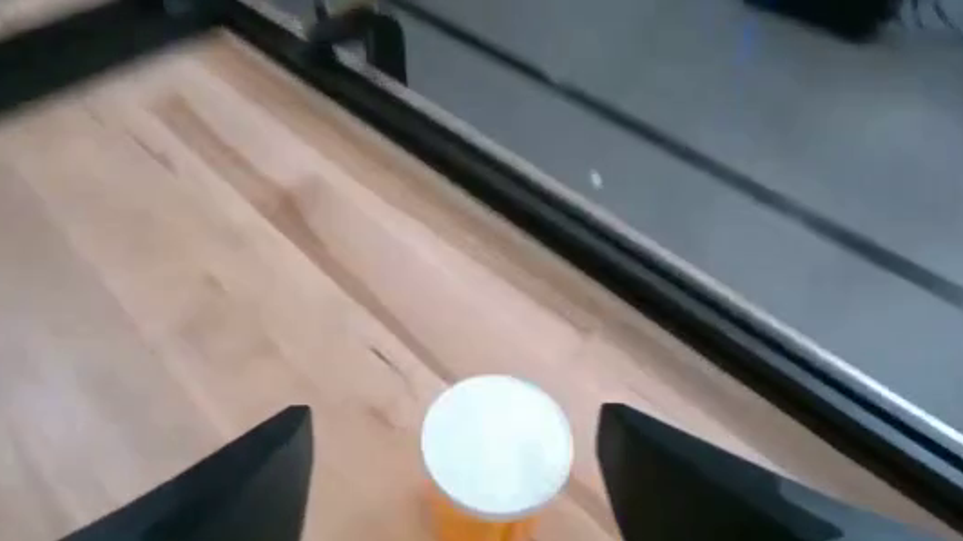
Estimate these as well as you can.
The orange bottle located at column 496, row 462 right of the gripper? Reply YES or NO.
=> YES.
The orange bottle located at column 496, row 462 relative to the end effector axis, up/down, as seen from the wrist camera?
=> 4.1 centimetres down.
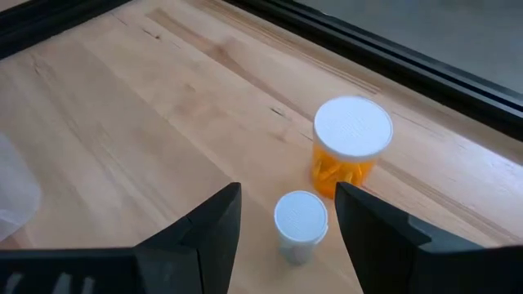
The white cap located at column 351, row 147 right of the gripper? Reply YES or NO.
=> YES.
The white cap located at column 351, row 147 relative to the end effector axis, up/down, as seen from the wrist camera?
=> 0.5 centimetres up.
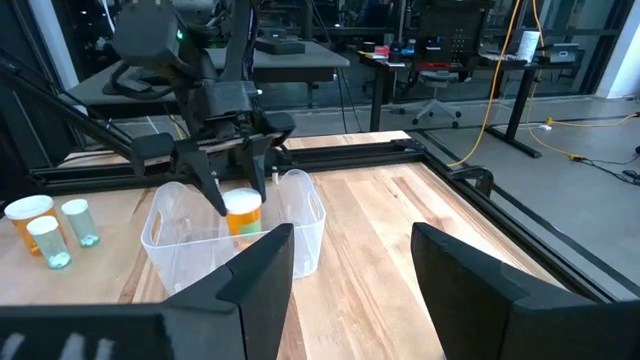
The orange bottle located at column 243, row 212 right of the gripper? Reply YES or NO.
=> NO.
